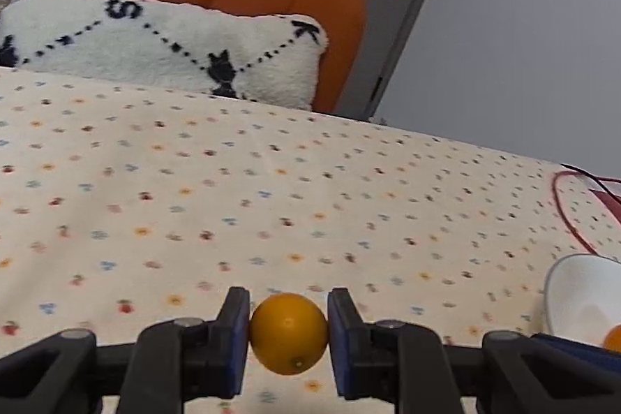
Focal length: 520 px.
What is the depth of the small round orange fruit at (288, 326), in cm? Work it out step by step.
Real size ≈ 2.3 cm
Opposite edges: (288, 293), (288, 375)
Size in pixels = 375 − 293 = 82 px
Distance = focal length × real size ÷ size in pixels = 520 × 2.3 ÷ 82 = 14.6 cm
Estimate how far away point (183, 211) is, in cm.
30.0
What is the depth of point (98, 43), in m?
0.610
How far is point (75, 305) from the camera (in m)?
0.221
